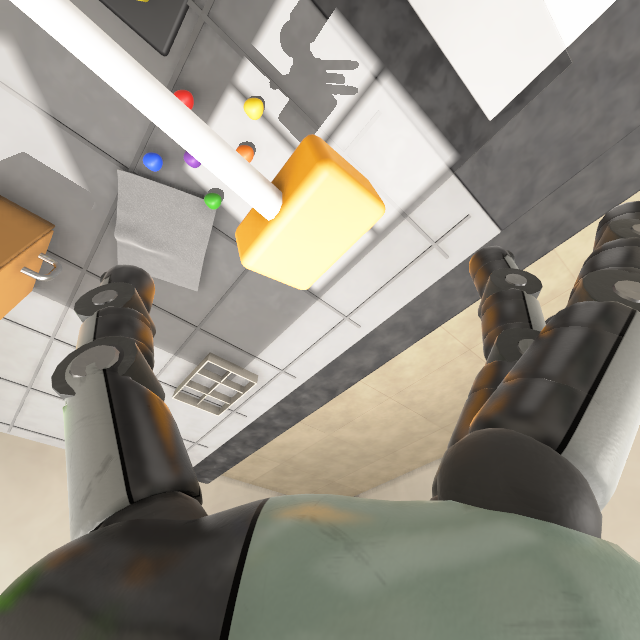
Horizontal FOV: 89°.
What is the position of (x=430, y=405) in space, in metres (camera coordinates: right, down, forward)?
(0.758, 0.586, 2.210)

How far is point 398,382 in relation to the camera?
203.1cm

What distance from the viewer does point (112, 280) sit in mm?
120

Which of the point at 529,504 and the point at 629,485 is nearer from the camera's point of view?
the point at 529,504

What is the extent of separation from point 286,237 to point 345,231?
0.045 metres

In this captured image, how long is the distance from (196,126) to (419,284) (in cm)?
50.2

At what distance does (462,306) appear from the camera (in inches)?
26.38

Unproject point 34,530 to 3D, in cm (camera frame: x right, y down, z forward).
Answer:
(-167.2, 123.3, 188.7)

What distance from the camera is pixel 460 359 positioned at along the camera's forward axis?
1903 mm

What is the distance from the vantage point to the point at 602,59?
1.313 feet

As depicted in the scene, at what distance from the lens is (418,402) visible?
218.2cm

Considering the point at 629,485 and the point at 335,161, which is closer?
the point at 335,161

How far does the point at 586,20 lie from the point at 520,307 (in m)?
0.501

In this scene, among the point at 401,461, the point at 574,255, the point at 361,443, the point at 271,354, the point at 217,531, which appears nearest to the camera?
the point at 217,531

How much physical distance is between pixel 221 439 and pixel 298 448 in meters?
1.713

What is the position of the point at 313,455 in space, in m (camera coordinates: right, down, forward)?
(-0.053, 1.109, 2.637)

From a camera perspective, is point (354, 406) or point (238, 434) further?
point (354, 406)

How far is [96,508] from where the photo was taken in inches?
2.29

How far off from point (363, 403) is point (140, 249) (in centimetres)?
186.4

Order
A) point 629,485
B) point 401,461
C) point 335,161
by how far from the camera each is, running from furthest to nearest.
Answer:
point 401,461
point 629,485
point 335,161

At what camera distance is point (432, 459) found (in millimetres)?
2745

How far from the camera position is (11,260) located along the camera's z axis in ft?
1.453

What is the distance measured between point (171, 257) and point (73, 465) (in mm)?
544
